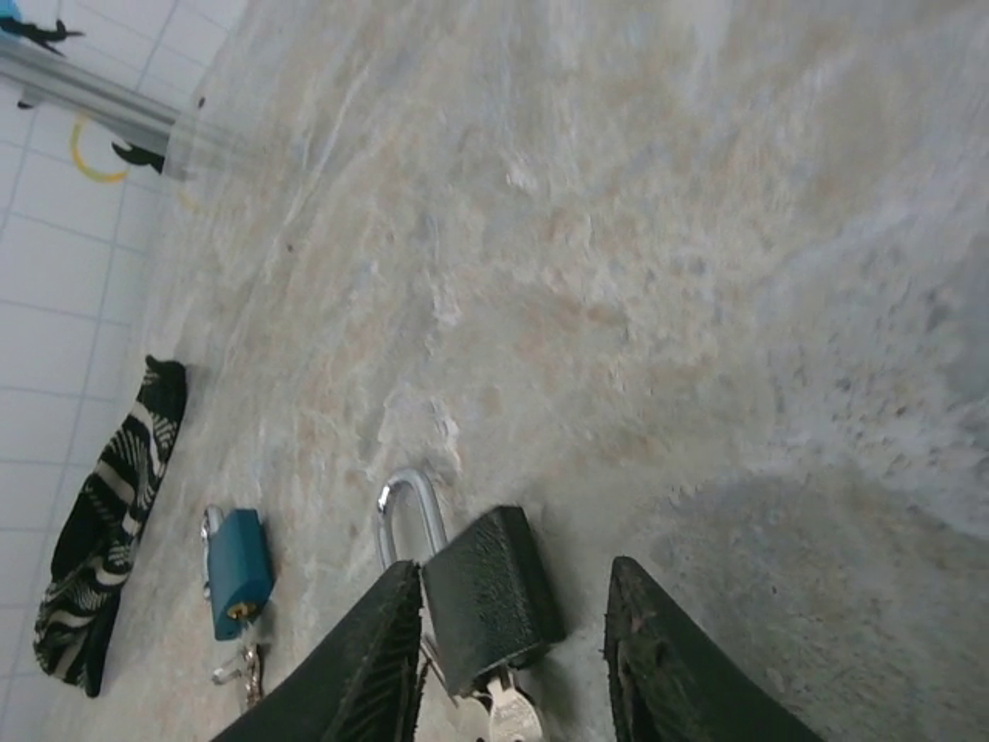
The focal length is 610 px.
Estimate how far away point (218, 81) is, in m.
0.510
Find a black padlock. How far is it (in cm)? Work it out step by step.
Position in the image: (493, 594)
Edges: (462, 531), (510, 667)
Apparent span = √((510 - 462)² + (667 - 531)²) = 144 px
Real span ≈ 2.8 cm
Depth = focal length · real span / apparent span = 610 · 2.8 / 144 = 11.9 cm
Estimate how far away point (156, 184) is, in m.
0.705
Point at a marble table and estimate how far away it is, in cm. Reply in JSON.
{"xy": [649, 277], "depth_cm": 11.9}
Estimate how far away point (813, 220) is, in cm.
9.6
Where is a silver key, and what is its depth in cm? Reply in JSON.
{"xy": [501, 714], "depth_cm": 11.7}
